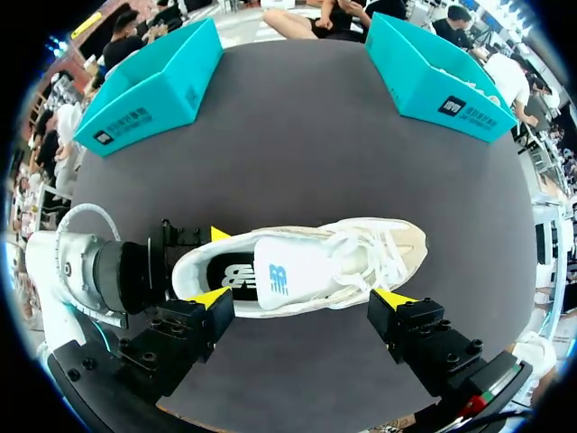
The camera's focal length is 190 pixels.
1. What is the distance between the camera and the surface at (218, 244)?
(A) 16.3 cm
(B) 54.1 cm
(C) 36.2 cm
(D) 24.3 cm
(A) 16.3 cm
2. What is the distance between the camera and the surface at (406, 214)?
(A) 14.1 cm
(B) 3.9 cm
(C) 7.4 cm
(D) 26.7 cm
(D) 26.7 cm
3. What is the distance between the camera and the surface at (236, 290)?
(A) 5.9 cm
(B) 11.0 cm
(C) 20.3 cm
(C) 20.3 cm
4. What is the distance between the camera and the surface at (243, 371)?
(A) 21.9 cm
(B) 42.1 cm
(A) 21.9 cm
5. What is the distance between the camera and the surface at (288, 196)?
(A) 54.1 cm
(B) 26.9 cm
(B) 26.9 cm
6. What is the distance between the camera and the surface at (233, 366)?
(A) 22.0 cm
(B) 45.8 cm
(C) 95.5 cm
(A) 22.0 cm
